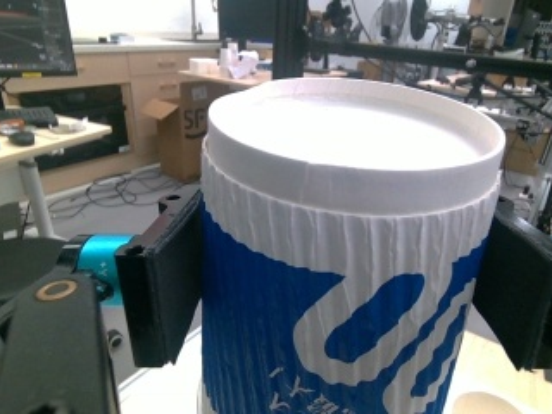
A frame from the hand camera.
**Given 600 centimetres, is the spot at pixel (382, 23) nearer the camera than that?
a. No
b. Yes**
b

